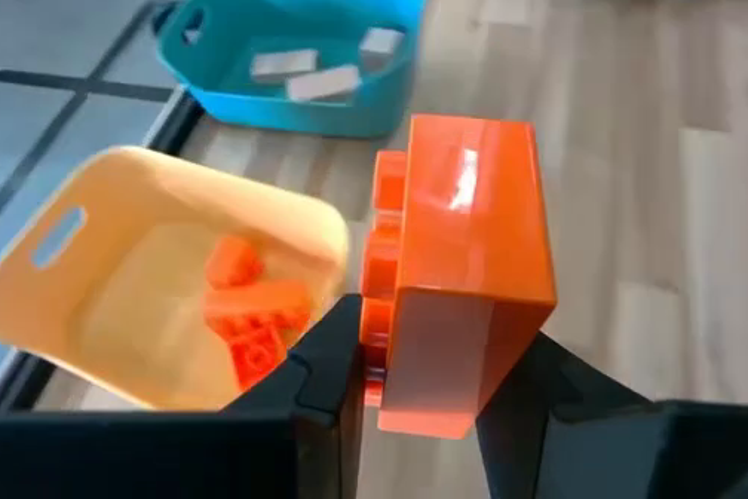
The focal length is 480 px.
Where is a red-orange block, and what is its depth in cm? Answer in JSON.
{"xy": [465, 268], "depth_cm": 6.4}
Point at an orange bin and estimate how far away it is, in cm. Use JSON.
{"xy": [74, 285], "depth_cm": 33.5}
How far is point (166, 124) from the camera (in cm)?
43.0
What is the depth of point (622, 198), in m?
0.349
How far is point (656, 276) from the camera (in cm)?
31.6
